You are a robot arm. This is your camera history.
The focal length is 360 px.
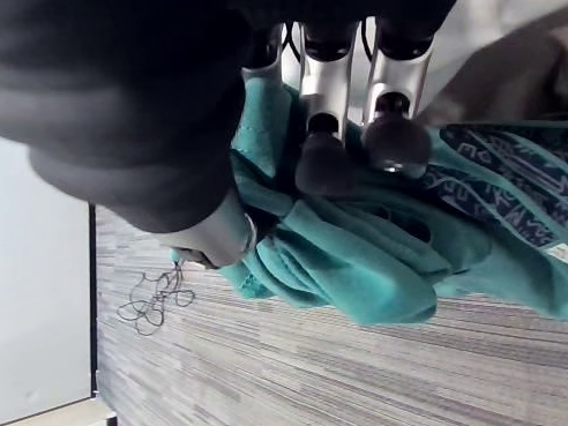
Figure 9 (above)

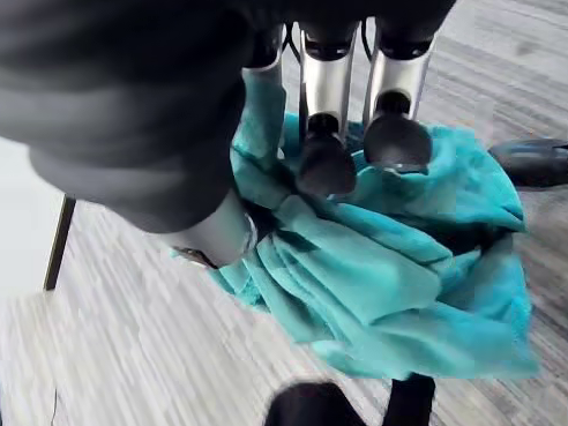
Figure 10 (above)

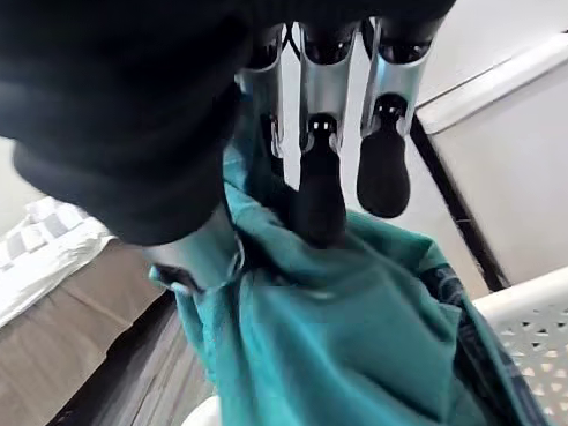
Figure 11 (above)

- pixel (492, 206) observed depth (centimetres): 38.6
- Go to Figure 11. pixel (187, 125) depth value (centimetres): 6.0
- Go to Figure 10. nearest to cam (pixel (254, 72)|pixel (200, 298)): pixel (254, 72)
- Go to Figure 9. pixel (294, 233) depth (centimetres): 12.1
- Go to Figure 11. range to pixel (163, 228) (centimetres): 7.4
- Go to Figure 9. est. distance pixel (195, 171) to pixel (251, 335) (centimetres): 95.8
